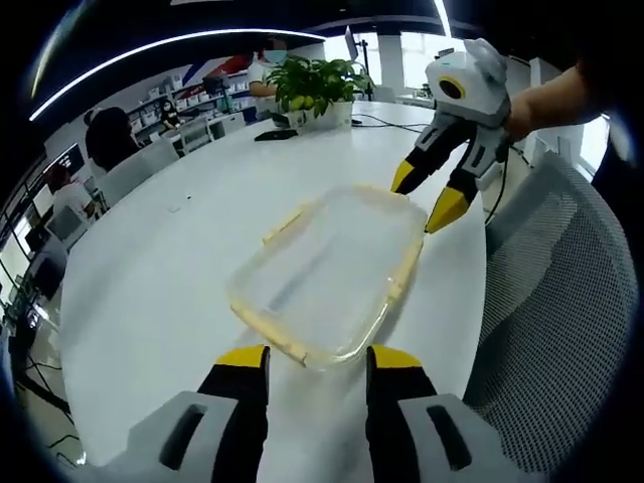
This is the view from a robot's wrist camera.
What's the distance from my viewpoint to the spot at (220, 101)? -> roughly 134 in
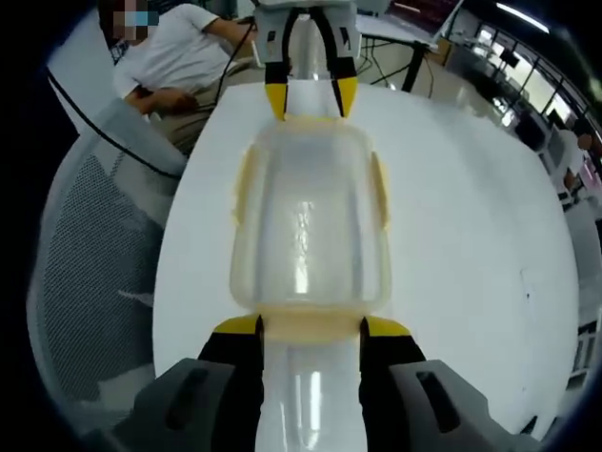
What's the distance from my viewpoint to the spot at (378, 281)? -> roughly 7 in
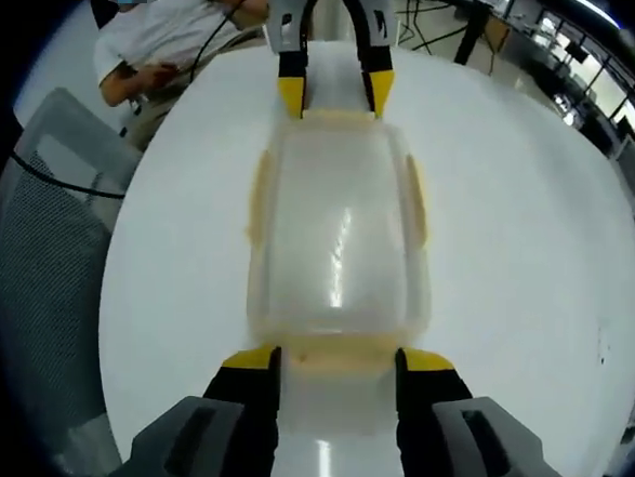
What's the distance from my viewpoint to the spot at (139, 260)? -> roughly 6 in
